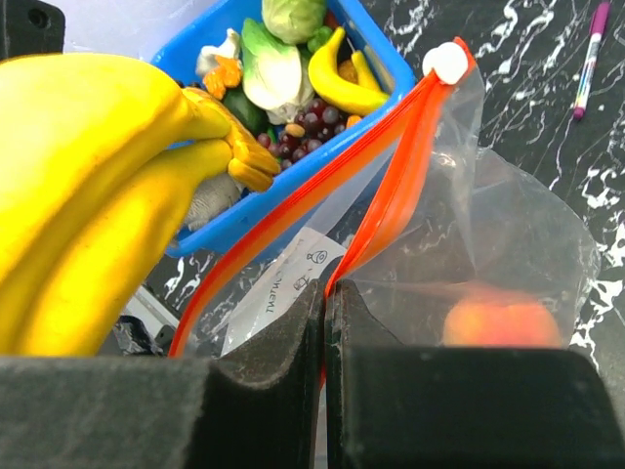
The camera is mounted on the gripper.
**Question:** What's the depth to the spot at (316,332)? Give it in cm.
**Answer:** 11.4

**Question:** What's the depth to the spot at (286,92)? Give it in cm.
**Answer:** 53.4

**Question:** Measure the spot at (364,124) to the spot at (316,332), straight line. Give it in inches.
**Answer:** 11.4

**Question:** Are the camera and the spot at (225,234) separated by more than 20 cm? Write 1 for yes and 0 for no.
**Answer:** 1

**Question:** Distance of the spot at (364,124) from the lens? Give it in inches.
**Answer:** 14.7

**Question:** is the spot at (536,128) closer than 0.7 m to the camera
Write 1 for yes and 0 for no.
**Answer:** 1

